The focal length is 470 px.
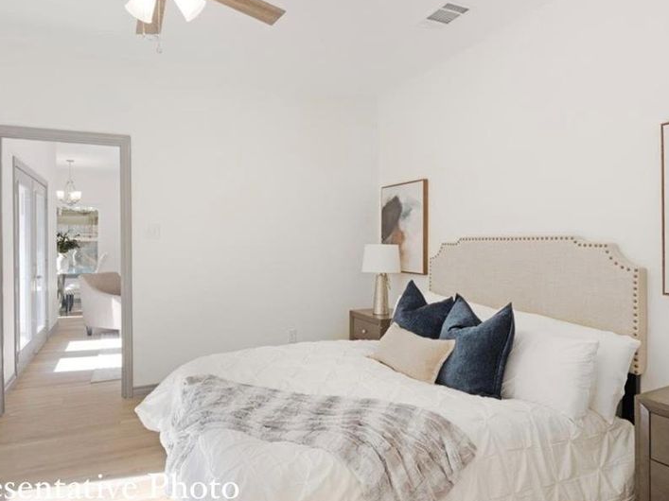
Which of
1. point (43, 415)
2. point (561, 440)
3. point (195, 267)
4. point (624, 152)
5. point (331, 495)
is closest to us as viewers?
point (331, 495)

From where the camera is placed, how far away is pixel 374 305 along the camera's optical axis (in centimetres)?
426

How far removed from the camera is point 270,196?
4.27m

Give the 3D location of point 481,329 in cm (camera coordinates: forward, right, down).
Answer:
(235, 71, 38)

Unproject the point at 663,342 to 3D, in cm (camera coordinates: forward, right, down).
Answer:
(231, 155, 43)

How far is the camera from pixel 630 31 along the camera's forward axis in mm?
2406

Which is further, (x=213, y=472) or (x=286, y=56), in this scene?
(x=286, y=56)

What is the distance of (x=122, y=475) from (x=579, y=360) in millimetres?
2349

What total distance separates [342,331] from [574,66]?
295 centimetres

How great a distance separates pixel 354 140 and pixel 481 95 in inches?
60.3

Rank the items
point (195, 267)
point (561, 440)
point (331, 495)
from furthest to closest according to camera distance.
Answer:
point (195, 267), point (561, 440), point (331, 495)

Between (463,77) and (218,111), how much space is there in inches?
79.6

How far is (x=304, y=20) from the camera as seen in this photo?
2947 mm

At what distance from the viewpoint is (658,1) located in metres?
2.29

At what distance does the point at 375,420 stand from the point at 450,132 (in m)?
2.48

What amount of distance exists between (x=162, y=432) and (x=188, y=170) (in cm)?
222

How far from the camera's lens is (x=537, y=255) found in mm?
2823

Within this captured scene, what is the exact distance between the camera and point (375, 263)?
400 centimetres

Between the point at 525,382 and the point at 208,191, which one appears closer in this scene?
the point at 525,382

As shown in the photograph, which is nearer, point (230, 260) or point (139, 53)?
point (139, 53)

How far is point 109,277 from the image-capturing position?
637 cm

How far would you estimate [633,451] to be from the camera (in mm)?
2249

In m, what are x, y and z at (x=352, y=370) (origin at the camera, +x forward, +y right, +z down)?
(2.56, 0.09, 0.64)
